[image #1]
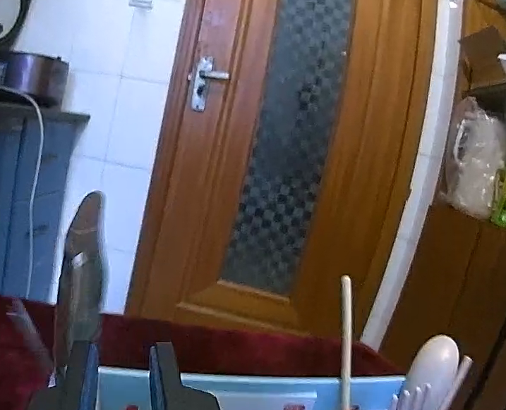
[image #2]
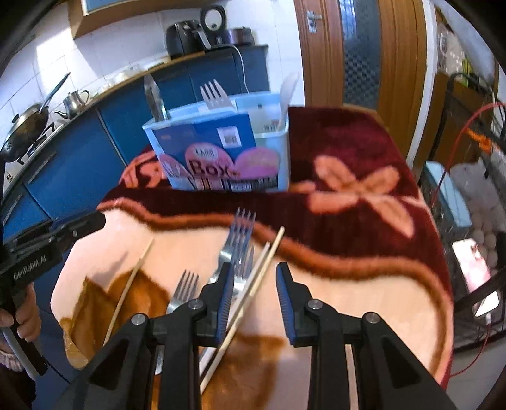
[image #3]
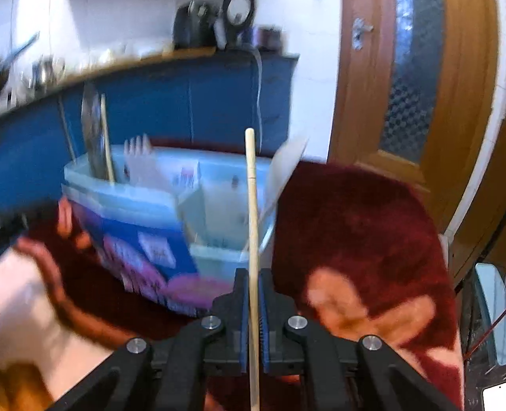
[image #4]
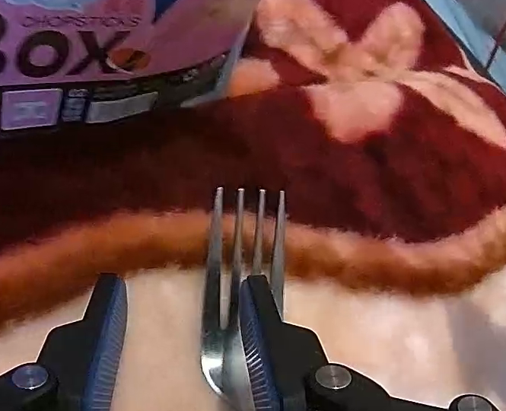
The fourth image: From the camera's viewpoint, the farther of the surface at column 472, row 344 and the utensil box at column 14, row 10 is the surface at column 472, row 344.
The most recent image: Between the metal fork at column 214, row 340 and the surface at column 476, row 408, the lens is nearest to the surface at column 476, row 408.
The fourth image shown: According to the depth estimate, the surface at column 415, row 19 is 1 foot from the camera.
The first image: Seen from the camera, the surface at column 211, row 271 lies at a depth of 5 feet.
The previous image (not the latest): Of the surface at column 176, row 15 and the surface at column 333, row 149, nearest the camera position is the surface at column 176, row 15.
